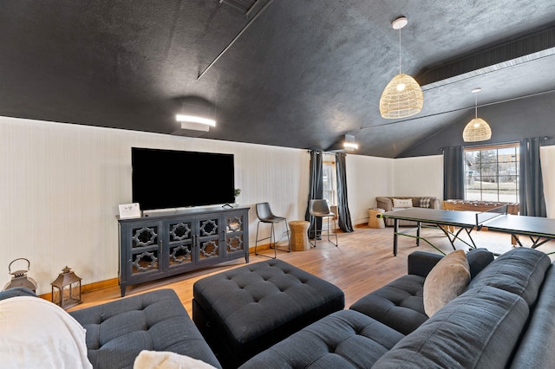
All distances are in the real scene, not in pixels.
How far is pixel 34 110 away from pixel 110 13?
4.90 feet

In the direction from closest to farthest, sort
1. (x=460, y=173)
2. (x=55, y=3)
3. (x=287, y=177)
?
(x=55, y=3) < (x=287, y=177) < (x=460, y=173)

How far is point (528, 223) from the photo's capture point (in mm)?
2670

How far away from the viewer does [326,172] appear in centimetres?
601

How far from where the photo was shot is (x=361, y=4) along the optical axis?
228cm

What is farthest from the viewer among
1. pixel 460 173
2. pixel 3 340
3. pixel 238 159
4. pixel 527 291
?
pixel 460 173

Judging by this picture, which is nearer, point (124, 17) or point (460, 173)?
point (124, 17)

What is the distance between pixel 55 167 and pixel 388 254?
194 inches

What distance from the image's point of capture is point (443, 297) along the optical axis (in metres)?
1.25

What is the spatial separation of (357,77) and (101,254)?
13.8 feet

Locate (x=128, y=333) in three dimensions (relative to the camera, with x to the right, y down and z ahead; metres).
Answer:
(-0.82, 0.83, 1.27)

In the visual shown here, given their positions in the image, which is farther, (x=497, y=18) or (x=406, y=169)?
(x=406, y=169)

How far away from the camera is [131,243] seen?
2.72 metres

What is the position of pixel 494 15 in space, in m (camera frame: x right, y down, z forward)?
(2.33, -1.82, 2.46)

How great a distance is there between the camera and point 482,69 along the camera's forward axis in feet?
10.2

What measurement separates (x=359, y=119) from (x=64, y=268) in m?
4.92

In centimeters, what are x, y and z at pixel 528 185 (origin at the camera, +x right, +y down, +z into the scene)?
(559, 3, 510)

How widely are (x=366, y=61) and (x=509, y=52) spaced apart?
1.72 metres

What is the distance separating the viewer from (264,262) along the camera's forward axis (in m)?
2.34

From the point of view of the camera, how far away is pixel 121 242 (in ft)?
8.73

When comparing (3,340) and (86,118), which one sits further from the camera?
(86,118)

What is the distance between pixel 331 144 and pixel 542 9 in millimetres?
3348

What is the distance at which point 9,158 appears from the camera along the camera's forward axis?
240 centimetres
